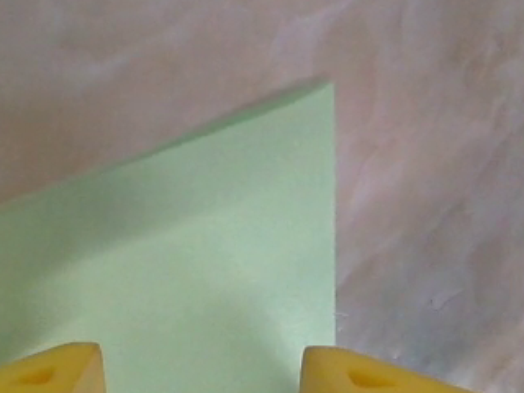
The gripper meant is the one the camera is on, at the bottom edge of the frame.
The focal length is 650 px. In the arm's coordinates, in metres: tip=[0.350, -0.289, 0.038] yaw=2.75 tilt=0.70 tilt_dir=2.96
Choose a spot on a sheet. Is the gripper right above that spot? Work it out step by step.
Sheet: at (176, 251)
Where the gripper would land: (123, 313)
Offset right in the picture ≈ 0.011 m
Offset up in the picture ≈ 0.009 m
Picture right, in the arm's axes = (cos(yaw), sin(yaw)) = (cos(2.75), sin(2.75)) = (-0.924, 0.382)
Picture up, in the arm's axes = (-sin(yaw), cos(yaw)) = (-0.382, -0.924)
Move = offset right × picture right + offset up × picture up = 0.011 × (-0.924, 0.382) + 0.009 × (-0.382, -0.924) = (-0.014, -0.004) m
Target = tip + move = (0.350, -0.289) + (-0.014, -0.004) = (0.336, -0.293) m
Distance to move = √((-0.014)² + (-0.004)²) = 0.015 m
Lined up (within 0.02 m)? 0.015 < 0.02, so yes
